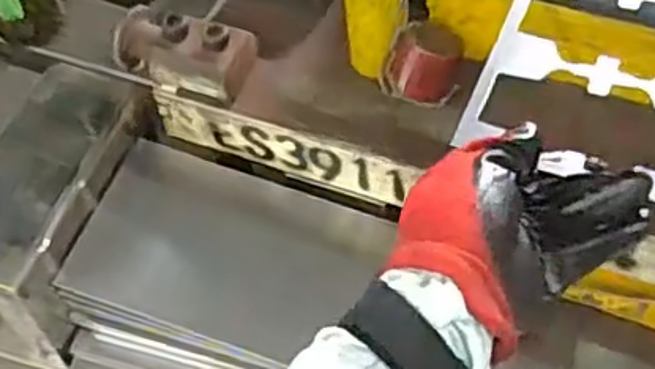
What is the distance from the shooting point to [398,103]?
23.89 inches

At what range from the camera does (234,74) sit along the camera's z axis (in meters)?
0.604

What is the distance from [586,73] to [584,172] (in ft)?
0.230

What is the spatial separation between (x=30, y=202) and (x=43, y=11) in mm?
333

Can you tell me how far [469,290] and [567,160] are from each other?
0.398ft

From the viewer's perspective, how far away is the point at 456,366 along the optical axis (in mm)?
365

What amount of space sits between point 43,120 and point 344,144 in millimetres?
205

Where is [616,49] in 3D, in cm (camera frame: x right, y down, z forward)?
(17.8, -8.3, 56.1)

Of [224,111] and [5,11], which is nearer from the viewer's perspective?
[224,111]

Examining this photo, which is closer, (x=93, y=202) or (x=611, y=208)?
(x=611, y=208)

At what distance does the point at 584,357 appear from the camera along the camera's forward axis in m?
0.629

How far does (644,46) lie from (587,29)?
3.6 centimetres

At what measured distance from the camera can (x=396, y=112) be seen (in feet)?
1.993

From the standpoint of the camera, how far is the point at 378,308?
1.217 ft

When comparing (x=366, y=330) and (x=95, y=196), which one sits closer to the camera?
(x=366, y=330)

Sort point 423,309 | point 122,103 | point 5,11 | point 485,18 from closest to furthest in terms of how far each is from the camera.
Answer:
point 423,309
point 485,18
point 122,103
point 5,11

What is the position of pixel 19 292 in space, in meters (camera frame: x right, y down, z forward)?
(-0.183, 0.064, 0.559)

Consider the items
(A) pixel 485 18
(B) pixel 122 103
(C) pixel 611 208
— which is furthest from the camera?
(B) pixel 122 103

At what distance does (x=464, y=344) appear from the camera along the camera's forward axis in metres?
0.369

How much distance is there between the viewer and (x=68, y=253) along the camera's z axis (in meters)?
0.598

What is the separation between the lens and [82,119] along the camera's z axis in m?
0.631

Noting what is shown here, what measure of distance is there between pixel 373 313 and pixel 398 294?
13 millimetres

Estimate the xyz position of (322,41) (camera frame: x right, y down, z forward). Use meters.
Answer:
(-0.003, -0.098, 0.634)
